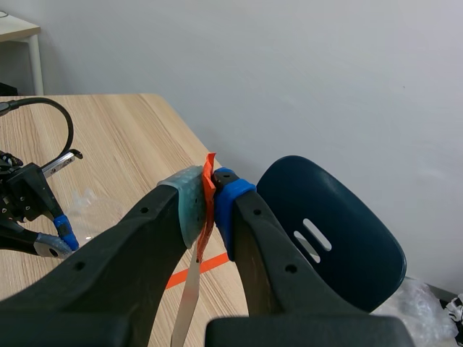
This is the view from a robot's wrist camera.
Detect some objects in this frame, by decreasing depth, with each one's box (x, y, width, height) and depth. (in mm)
1. clear plastic bag: [373, 278, 85, 69], 1598 mm
2. dark blue plastic chair: [257, 156, 149, 156], 682 mm
3. clear plastic bag: [66, 189, 61, 58], 550 mm

